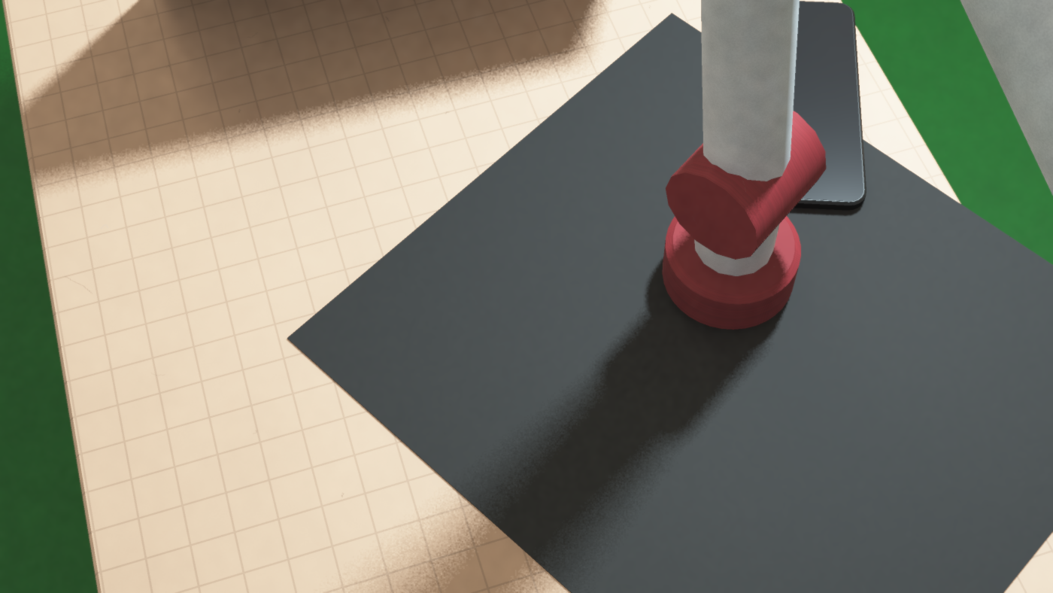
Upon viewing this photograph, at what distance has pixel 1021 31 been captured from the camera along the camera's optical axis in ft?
1.417

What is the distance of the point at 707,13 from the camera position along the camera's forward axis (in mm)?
621

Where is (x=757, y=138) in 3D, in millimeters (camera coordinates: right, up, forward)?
(110, 76, 669)

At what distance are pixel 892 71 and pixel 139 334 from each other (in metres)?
1.442

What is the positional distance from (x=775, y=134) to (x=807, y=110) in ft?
0.646

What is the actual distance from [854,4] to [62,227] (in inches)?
58.55

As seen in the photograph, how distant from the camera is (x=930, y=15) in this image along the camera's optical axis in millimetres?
2040

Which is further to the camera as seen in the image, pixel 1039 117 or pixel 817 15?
pixel 817 15

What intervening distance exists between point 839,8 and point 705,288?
251mm

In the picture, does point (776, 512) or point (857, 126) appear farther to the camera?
point (857, 126)

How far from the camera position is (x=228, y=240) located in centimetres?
82.8

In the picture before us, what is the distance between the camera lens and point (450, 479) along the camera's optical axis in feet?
2.439

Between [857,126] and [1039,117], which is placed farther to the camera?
[857,126]

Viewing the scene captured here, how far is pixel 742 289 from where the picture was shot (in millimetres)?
761

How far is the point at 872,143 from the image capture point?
856mm

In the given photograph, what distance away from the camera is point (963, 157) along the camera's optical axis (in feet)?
6.250

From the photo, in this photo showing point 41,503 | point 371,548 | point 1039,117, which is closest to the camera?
point 1039,117

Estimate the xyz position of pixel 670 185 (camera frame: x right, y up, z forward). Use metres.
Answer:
(0.074, 0.057, 0.719)

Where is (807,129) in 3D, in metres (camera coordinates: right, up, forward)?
(0.143, 0.085, 0.711)

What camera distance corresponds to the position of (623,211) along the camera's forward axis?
0.832 meters

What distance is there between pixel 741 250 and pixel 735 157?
5.7 cm

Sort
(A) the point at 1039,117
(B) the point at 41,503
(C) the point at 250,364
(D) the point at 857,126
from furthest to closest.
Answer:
(B) the point at 41,503, (D) the point at 857,126, (C) the point at 250,364, (A) the point at 1039,117

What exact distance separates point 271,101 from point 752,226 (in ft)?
1.125
